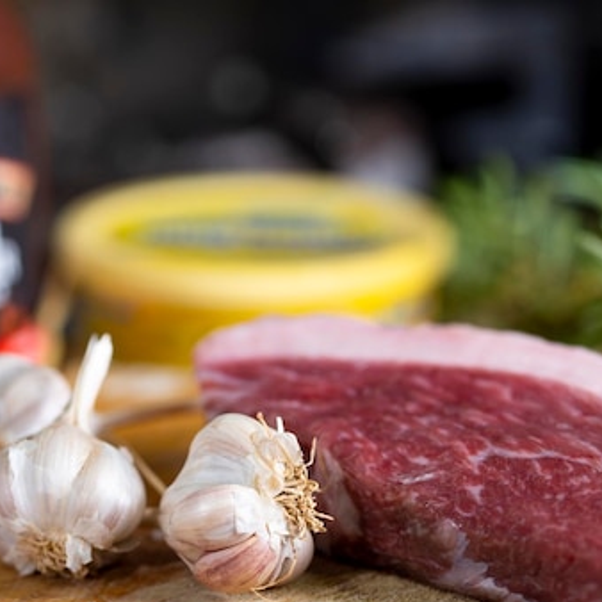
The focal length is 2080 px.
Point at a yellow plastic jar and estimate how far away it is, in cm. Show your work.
Position in the image: (241, 257)
Edges: (59, 271), (451, 243)
Apparent size = sqrt((451 - 59)^2 + (271 - 243)^2) = 393 px
True size: about 13.0 cm
Depth = focal length * true size / apparent size = 2080 * 13.0 / 393 = 68.8 cm
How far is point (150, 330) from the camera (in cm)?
66.0
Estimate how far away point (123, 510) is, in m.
0.46
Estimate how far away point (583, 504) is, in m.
0.44
